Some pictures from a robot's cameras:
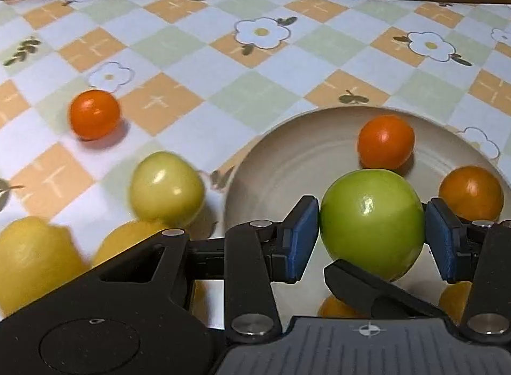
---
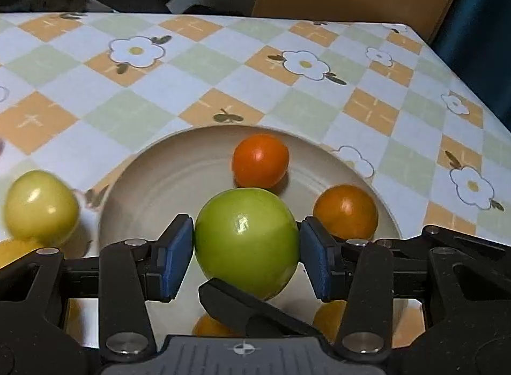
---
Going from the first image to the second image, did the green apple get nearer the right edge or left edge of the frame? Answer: left edge
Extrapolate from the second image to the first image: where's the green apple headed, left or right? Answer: right
